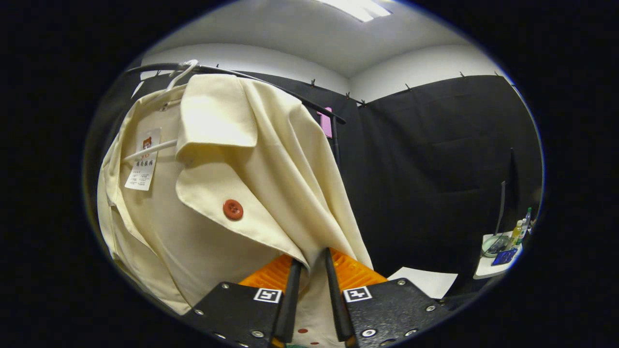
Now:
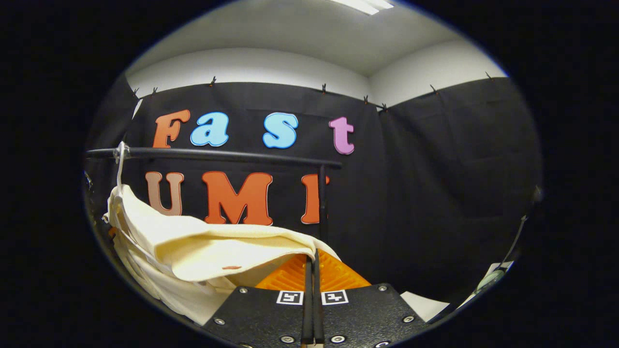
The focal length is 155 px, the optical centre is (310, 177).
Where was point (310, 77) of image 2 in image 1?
[300, 73]
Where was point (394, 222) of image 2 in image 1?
[376, 201]
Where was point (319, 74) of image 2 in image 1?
[307, 72]
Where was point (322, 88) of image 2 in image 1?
[311, 82]
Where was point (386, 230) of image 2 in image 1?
[369, 209]
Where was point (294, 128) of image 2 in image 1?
hidden
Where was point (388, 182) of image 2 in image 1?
[367, 166]
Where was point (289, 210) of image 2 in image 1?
hidden
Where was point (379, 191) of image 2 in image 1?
[360, 173]
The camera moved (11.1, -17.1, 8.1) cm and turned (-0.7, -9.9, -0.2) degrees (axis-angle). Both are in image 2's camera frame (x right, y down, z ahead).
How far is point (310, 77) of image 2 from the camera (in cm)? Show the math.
Match in image 1: (300, 73)
Lens distortion: too large to triangulate
Depth by eye: about 151.1 cm
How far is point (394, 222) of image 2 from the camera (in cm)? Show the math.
Match in image 1: (376, 201)
Lens distortion: too large to triangulate
Depth by eye: about 100.2 cm
